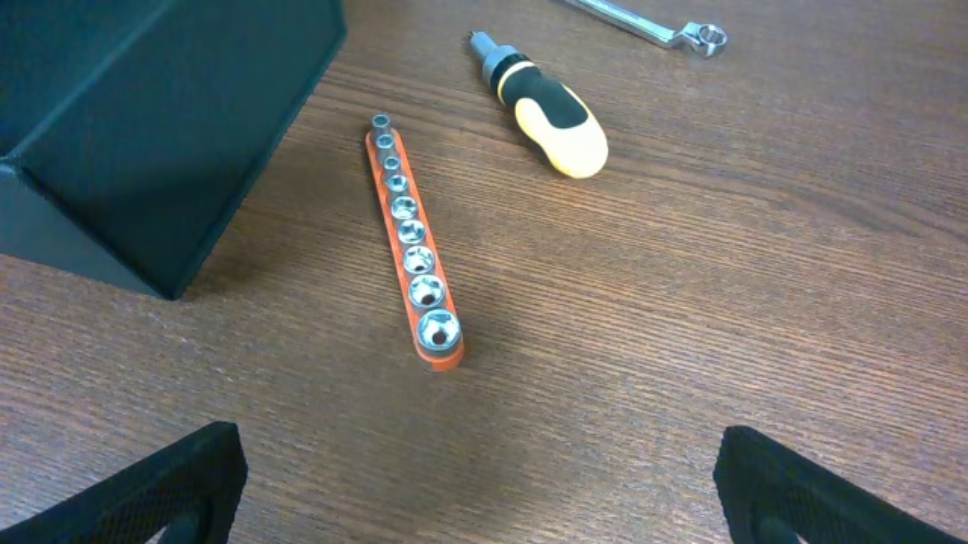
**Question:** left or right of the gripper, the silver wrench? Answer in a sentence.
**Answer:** In this image, the silver wrench sits on the gripper's right.

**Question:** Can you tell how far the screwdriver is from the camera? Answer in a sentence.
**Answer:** The screwdriver is at a depth of 8.6 inches.

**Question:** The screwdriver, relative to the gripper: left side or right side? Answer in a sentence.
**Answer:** In the photo, the screwdriver is found to the right of the gripper.

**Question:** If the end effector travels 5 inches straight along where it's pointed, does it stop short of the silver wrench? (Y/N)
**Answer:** Y.

